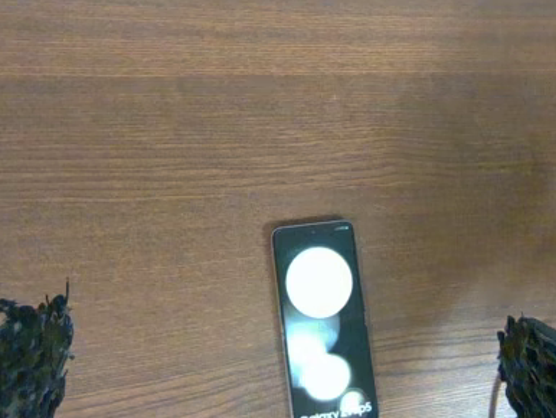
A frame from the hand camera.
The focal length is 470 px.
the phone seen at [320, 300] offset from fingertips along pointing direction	22.7 cm
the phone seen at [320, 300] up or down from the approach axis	Down
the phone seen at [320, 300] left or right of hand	Right
